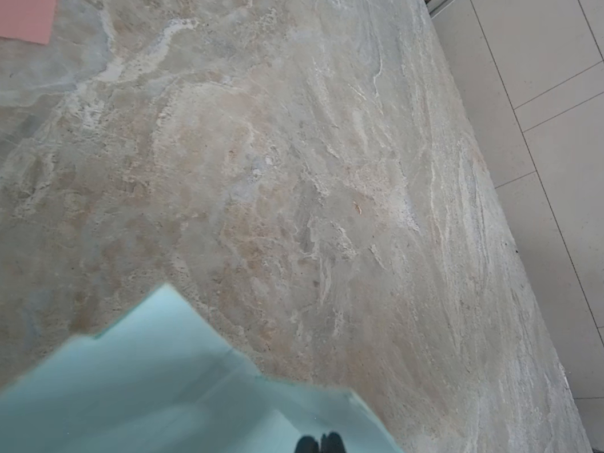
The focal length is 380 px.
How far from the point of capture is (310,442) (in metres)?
0.09

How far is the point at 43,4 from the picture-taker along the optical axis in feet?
0.61

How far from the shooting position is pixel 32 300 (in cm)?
16.7

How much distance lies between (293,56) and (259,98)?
7.1 centimetres

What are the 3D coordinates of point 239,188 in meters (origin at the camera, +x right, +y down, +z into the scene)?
(-0.041, -0.023, 0.256)

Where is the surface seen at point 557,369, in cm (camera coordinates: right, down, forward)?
(36.0, 18.9, 51.9)

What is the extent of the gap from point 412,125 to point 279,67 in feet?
0.65

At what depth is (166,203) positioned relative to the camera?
0.22m

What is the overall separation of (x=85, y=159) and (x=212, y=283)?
8.8cm

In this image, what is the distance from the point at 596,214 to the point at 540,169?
0.10 meters

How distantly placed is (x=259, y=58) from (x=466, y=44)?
47.7 centimetres

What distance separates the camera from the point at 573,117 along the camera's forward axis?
0.54 m

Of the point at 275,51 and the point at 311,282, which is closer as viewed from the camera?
the point at 311,282

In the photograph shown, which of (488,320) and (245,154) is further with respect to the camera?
(488,320)

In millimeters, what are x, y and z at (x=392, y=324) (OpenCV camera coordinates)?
(76, 77, 315)

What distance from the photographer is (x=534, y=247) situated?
0.60 meters

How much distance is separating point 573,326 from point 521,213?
181 mm

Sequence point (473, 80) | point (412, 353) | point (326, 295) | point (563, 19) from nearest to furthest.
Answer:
point (326, 295) → point (412, 353) → point (563, 19) → point (473, 80)

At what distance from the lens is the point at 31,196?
17.9 cm

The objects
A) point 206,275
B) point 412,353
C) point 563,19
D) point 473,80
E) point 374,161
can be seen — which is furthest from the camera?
point 473,80

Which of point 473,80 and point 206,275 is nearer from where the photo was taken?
point 206,275

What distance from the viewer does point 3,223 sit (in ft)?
0.56

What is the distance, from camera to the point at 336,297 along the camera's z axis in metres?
0.28
